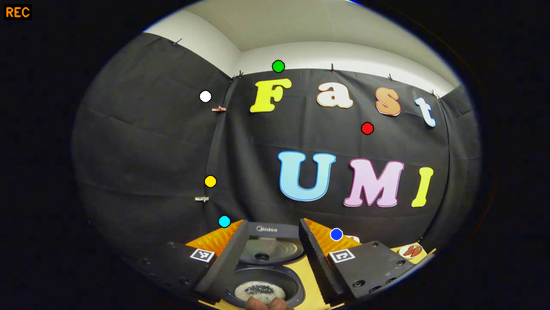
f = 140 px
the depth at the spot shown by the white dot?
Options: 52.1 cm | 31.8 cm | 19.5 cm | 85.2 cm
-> 85.2 cm
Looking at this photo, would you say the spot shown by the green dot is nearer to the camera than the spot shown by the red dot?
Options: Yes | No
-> No
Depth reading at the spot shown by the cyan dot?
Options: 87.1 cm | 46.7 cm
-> 87.1 cm
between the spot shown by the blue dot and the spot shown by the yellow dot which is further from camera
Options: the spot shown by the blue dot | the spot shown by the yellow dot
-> the spot shown by the yellow dot
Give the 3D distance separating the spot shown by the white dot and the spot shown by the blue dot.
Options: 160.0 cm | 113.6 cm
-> 113.6 cm
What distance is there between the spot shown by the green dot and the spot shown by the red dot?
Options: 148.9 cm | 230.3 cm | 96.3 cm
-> 96.3 cm
